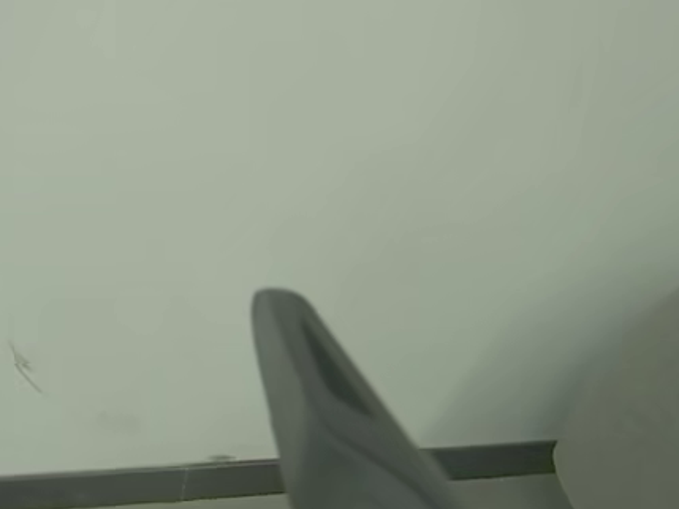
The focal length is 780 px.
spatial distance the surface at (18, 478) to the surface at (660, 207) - 0.61 meters
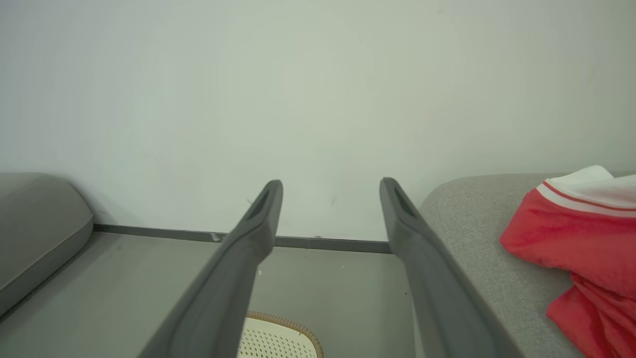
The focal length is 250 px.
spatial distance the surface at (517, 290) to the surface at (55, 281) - 1.31 meters
